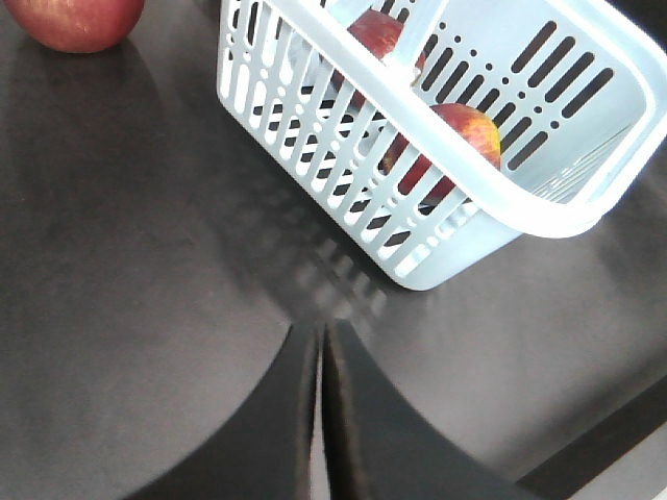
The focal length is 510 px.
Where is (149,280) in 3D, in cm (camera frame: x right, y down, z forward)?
(-10.5, 3.1, 32.3)

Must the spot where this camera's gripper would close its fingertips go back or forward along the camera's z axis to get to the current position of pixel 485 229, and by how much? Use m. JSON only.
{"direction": "forward", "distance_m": 0.161}

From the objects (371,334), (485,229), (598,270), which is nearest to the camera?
(485,229)

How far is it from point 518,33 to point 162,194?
0.968ft

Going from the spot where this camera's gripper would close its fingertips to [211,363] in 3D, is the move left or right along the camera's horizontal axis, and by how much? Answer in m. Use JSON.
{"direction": "left", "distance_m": 0.063}

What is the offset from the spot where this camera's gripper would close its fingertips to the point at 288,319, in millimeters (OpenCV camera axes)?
(-20, 27, 215)

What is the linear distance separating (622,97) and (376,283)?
211mm

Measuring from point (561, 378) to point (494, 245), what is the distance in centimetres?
14.2

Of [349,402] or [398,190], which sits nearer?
[349,402]

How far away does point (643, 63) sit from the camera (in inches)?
13.85

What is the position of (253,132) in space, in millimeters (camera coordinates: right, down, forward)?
(-49, -76, 397)

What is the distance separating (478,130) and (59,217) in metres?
0.297

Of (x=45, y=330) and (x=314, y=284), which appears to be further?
(x=314, y=284)

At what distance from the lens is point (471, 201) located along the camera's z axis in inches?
11.06

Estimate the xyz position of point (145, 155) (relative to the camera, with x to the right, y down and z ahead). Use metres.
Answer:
(-0.124, -0.054, 0.374)

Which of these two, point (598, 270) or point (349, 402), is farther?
point (598, 270)

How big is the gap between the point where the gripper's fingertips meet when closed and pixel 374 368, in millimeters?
29

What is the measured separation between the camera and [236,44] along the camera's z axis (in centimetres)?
35.5

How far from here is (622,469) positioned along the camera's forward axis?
32.0cm

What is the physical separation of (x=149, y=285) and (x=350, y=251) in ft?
0.462

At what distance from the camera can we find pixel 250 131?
399 mm

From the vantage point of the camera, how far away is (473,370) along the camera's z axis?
0.354m

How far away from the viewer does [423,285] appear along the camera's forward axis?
1.174 feet

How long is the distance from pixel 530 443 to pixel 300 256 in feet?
0.634

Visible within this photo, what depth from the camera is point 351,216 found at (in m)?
0.372

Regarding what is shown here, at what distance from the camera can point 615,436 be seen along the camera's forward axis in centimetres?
34.4

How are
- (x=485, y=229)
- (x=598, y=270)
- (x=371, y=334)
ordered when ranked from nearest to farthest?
1. (x=485, y=229)
2. (x=371, y=334)
3. (x=598, y=270)
